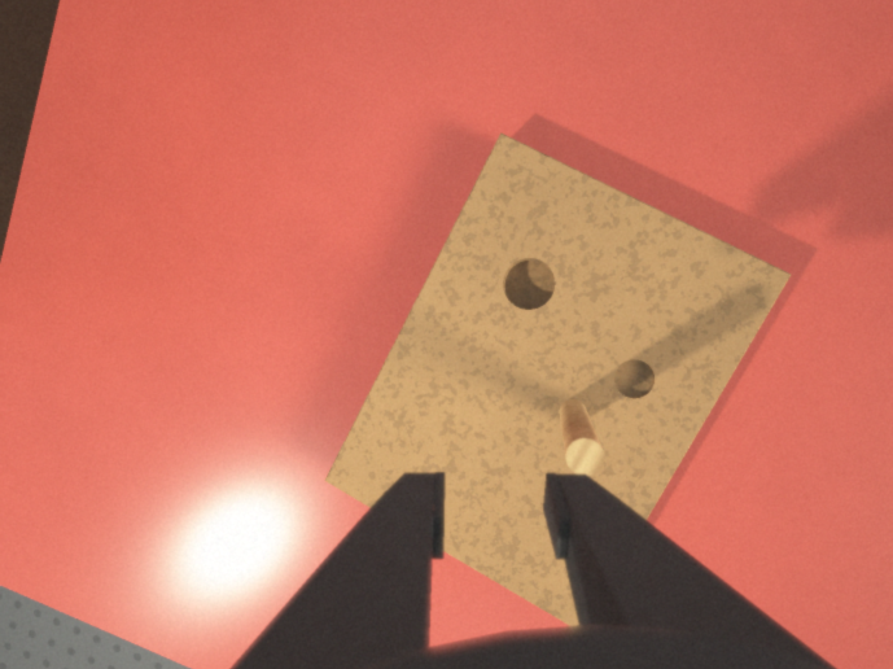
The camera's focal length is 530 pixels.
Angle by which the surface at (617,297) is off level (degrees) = 0
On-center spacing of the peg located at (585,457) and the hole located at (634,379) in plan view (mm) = 23
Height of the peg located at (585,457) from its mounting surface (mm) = 54
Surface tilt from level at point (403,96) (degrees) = 0
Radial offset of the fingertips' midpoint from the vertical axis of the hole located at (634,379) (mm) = 40
